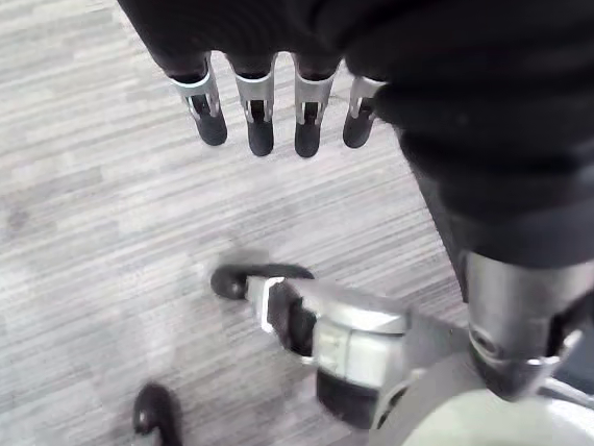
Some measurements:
[request] Figure out whether the point at (29, 273) or the point at (560, 436) is nearer the camera. Answer in a sentence.
[reply] Depth-wise, of the point at (560, 436) and the point at (29, 273), the nearer is the point at (560, 436).
[request] Compared with the grey carpet near (57, 171), is the point at (339, 13) farther from the camera?
[reply] no
[request] Estimate how far from the lens the point at (23, 71) is. A rough figure will do. Answer in a sentence.
[reply] The distance between the camera and the point at (23, 71) comes out to 62 centimetres.
[request] Does the point at (139, 216) sit beyond the 40 centimetres mark from the camera?
[reply] yes
